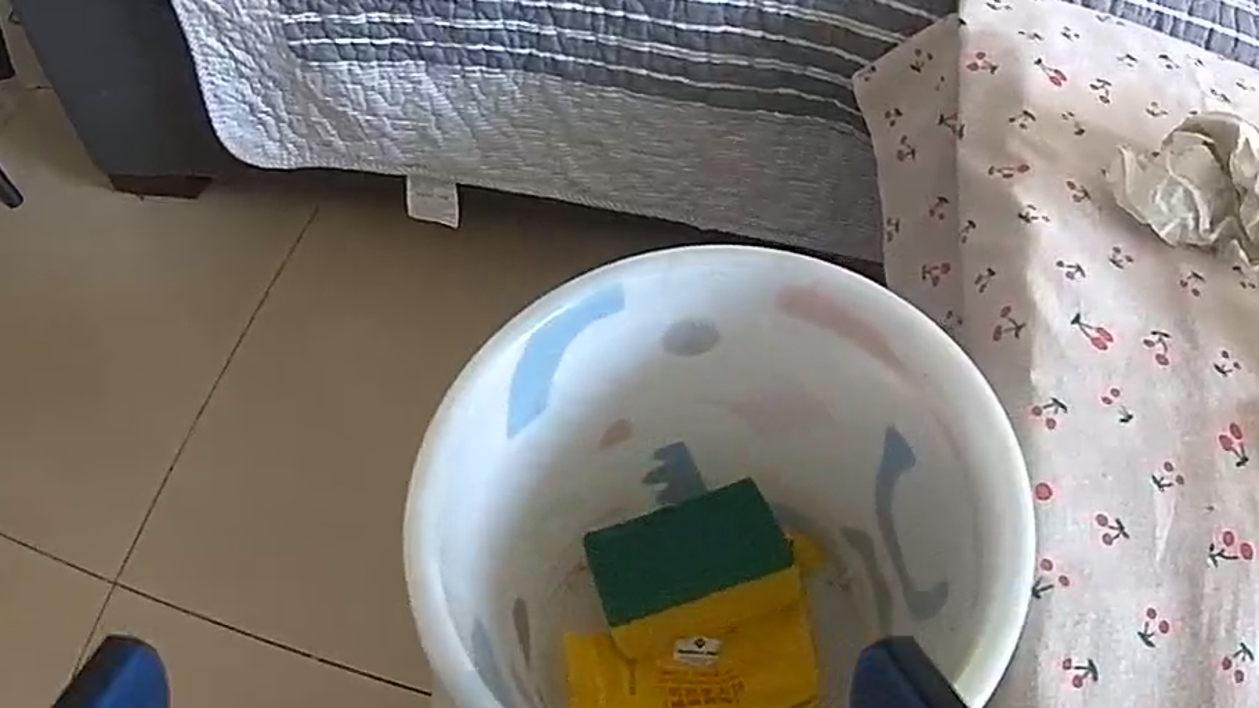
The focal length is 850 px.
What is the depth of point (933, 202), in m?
0.37
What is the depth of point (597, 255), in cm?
70.0
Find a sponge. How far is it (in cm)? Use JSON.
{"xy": [693, 567], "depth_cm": 36.5}
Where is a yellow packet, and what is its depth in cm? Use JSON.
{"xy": [753, 674], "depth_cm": 36.3}
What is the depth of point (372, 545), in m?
0.59
